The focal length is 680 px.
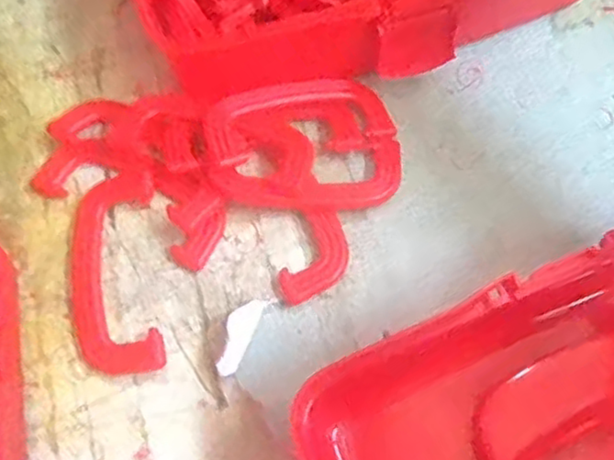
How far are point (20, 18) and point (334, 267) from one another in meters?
0.315

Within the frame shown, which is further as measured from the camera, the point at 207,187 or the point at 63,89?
the point at 63,89

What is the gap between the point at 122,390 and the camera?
43.5 cm

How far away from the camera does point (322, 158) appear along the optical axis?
1.574 feet

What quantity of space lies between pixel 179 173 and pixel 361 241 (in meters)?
0.131

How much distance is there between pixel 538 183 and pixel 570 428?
0.171m

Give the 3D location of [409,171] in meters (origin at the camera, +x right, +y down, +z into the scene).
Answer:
(0.074, -0.042, 0.480)

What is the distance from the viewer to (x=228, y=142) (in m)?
0.459

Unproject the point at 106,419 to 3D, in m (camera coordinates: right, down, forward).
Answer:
(-0.123, 0.117, 0.430)

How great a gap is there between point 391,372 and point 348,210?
0.133 m

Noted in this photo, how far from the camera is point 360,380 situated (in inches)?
14.60

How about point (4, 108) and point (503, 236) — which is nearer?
point (503, 236)

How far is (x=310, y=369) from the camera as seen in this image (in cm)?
43.0

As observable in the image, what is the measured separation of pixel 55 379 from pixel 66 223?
0.106m

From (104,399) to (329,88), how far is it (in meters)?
0.260

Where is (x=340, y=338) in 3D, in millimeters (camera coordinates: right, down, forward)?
(22, 70, 438)

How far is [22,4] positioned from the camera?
21.52 inches

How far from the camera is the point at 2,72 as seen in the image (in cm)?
52.3

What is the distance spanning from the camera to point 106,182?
487 mm

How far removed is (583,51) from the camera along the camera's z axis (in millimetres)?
518

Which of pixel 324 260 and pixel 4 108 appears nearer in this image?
pixel 324 260
